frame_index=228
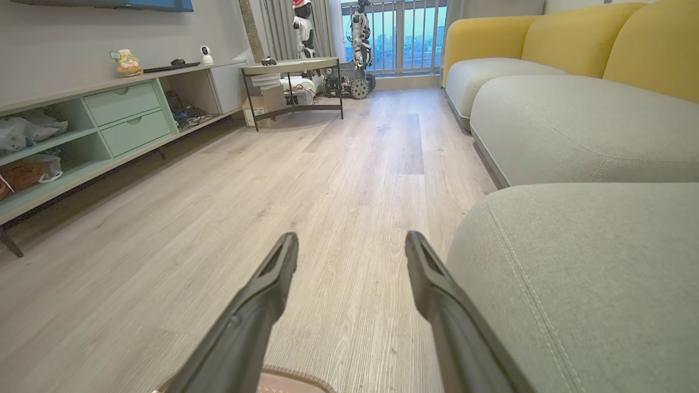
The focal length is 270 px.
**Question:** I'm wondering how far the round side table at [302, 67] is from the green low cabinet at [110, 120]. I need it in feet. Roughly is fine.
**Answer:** 4 ft

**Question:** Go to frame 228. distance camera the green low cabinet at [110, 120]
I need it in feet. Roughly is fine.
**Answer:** 4 ft

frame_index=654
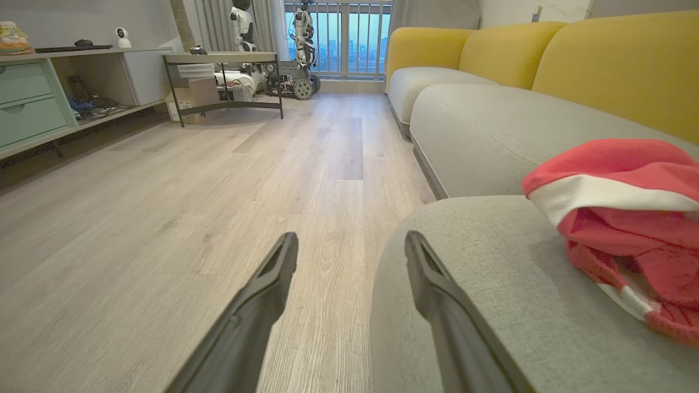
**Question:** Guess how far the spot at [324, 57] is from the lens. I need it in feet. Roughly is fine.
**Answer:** 12 ft

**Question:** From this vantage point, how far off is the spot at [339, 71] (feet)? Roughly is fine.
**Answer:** 12 ft

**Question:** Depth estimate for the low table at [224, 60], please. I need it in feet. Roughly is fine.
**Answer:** 6 ft

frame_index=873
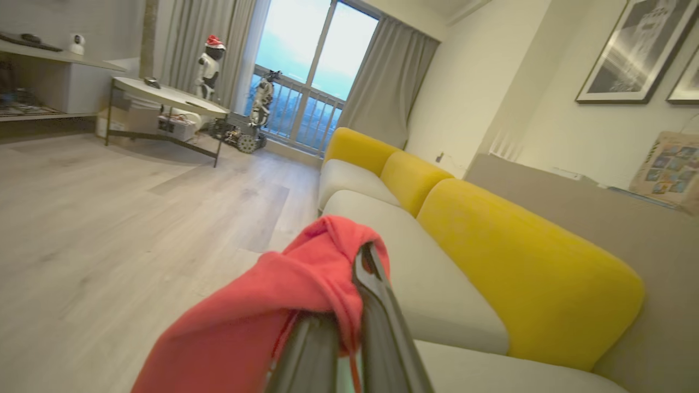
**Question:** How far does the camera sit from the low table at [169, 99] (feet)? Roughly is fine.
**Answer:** 6 ft

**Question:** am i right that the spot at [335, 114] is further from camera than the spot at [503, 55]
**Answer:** yep

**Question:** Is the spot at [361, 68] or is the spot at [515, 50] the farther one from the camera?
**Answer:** the spot at [361, 68]

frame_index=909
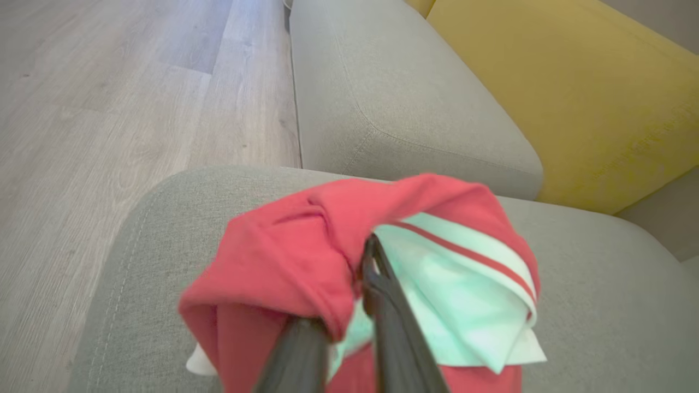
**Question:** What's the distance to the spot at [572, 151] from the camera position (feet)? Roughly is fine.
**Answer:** 2 ft

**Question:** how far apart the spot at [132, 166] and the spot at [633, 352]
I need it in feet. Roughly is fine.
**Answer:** 3 ft

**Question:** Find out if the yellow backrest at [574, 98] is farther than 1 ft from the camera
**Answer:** yep

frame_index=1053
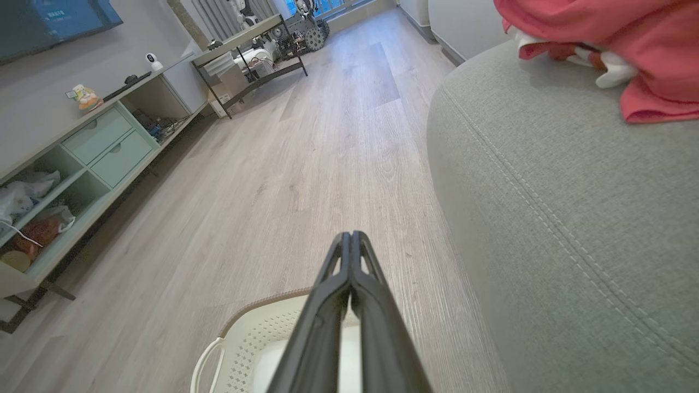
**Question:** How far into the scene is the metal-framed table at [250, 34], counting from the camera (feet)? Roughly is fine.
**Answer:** 6 ft

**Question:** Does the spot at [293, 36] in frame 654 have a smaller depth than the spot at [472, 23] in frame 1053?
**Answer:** nope

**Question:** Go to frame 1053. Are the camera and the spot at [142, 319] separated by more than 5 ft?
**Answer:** nope

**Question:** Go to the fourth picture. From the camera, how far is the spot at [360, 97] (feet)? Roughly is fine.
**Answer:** 2 ft

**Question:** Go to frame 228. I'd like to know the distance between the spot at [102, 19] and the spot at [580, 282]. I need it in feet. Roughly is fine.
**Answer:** 8 ft

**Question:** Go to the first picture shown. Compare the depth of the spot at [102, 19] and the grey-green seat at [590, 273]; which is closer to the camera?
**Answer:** the grey-green seat at [590, 273]

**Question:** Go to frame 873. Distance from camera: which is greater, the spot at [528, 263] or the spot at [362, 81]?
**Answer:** the spot at [362, 81]

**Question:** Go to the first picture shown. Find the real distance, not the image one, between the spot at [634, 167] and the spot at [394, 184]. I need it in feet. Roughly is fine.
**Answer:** 3 ft

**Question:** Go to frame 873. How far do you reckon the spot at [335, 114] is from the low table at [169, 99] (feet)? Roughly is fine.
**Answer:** 8 ft

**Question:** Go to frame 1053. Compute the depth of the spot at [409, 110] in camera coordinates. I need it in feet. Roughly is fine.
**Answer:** 4 ft

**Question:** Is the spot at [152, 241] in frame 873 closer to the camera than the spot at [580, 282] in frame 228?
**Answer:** nope

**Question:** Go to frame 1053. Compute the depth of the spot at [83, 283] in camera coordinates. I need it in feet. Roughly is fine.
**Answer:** 4 ft

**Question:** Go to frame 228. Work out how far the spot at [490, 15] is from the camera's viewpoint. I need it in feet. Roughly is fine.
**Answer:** 9 ft

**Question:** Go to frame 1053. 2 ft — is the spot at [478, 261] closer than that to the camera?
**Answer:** yep

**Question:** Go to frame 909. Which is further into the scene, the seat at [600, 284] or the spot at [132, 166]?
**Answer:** the spot at [132, 166]

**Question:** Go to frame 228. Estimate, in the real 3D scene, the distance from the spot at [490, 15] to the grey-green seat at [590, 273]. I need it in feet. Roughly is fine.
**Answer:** 12 ft

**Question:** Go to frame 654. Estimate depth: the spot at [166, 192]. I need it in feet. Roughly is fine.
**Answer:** 4 ft

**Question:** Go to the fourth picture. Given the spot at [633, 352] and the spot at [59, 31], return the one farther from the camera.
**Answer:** the spot at [59, 31]

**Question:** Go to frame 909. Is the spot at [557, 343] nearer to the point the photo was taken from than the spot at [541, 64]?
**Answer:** yep

